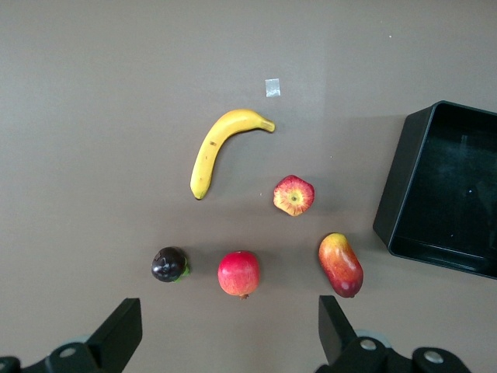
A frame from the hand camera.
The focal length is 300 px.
**Question:** What is the distance that the fingertips are from the banana?
**Answer:** 14.8 in

**Question:** What is the distance that the fingertips are from the apple?
**Answer:** 13.4 in

